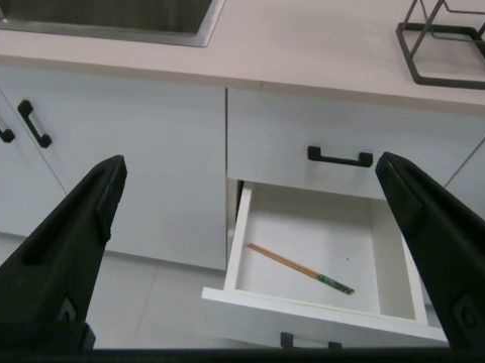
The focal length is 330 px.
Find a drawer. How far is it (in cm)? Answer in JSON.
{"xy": [282, 124], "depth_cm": 50.5}
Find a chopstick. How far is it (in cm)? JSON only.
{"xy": [266, 252], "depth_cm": 71.7}
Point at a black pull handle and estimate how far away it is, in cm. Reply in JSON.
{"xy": [43, 140], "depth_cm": 61.1}
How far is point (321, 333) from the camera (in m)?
0.525
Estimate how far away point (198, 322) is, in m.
0.950
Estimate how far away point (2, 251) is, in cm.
109.6
